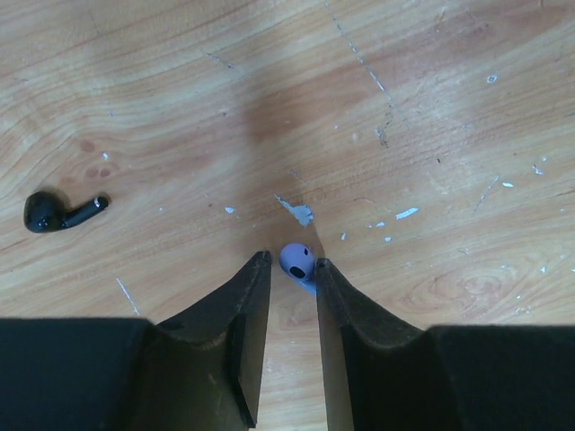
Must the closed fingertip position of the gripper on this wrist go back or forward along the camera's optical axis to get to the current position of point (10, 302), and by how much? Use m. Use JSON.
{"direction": "forward", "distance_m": 0.022}

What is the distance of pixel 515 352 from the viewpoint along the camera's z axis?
32mm

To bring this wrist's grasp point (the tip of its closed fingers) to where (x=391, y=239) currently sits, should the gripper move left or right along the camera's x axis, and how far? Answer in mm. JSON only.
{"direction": "right", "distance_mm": 41}

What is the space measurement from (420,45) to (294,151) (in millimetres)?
53

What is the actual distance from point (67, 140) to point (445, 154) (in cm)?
14.0

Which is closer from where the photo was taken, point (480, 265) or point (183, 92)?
point (183, 92)

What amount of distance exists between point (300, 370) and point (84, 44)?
0.556 feet

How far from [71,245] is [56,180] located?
31 mm

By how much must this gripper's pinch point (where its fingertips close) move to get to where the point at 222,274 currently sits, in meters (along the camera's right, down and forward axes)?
(-0.031, 0.006, 0.007)

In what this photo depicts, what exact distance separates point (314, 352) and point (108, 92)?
145 millimetres

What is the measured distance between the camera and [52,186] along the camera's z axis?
0.140m

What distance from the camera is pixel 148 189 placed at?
0.456 ft

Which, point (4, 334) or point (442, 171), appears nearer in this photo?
point (4, 334)

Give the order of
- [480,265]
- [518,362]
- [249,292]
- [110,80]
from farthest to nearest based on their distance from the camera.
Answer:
[480,265] → [110,80] → [249,292] → [518,362]

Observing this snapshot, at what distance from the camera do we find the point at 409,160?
0.419 ft

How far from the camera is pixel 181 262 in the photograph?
0.155m

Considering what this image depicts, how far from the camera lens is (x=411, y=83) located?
115mm

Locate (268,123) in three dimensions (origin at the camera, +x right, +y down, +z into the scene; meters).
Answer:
(-0.009, -0.034, 0.124)

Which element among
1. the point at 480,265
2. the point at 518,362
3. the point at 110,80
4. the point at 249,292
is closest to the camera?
the point at 518,362

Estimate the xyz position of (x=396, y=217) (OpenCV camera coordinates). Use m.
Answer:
(0.041, 0.000, 0.139)

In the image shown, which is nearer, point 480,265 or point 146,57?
point 146,57

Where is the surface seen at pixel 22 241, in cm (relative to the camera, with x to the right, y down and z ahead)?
(-12.1, 1.0, 15.4)

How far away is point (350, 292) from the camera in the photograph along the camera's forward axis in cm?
10.1

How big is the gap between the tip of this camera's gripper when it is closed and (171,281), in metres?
0.057

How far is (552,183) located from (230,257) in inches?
5.07

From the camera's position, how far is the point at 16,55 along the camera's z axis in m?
0.118

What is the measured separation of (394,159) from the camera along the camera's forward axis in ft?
0.419
